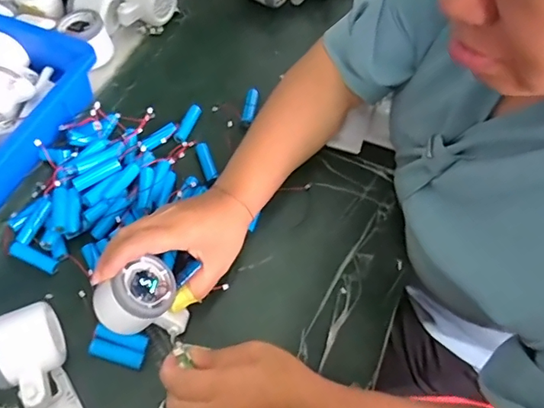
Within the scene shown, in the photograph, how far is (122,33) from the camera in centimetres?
63.3

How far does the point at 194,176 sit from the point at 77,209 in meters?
0.125

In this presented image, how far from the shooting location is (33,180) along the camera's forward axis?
503mm

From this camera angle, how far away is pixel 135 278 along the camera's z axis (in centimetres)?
40.7

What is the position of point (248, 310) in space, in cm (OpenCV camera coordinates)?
(-2.3, 10.1, 46.1)

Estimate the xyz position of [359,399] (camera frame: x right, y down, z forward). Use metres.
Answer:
(0.066, 0.149, 0.381)

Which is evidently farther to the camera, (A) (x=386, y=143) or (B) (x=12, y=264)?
(A) (x=386, y=143)

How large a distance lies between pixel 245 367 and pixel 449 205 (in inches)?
8.27

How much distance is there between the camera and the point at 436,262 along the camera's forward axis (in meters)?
0.425

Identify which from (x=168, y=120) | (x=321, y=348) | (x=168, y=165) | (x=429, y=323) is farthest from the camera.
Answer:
(x=429, y=323)

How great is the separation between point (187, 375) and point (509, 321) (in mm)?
242

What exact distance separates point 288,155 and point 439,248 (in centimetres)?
17.2

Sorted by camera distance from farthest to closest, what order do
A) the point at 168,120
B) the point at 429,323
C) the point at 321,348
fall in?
the point at 429,323 → the point at 168,120 → the point at 321,348

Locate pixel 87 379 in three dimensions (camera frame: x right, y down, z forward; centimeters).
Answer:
(-16.2, 15.4, 41.8)

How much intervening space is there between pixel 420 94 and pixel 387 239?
0.148m

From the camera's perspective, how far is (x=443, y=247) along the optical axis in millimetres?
410

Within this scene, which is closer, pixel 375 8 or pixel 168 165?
pixel 375 8

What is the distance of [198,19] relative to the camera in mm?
675

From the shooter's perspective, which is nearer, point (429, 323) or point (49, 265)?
point (49, 265)

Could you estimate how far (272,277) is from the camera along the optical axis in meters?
0.481

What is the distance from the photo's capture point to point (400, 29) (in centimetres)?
46.3

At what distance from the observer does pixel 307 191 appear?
531 millimetres

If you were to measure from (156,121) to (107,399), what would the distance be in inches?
12.25
